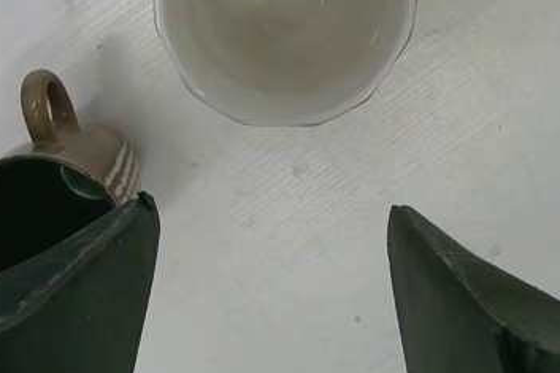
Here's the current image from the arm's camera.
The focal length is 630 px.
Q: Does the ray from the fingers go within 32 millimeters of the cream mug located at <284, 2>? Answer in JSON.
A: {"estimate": false}
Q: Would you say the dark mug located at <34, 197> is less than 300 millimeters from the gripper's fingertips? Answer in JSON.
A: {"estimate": true}
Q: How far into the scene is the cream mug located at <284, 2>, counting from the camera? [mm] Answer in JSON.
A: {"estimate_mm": 306}
